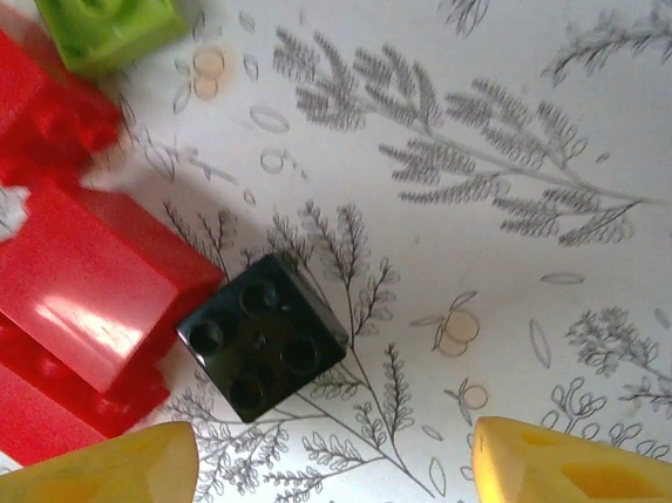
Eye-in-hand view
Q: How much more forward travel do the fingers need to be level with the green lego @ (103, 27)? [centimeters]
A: 6.4 cm along the approach axis.
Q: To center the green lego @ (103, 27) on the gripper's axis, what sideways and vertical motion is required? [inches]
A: It's 2.3 in to the left and 3.1 in up.
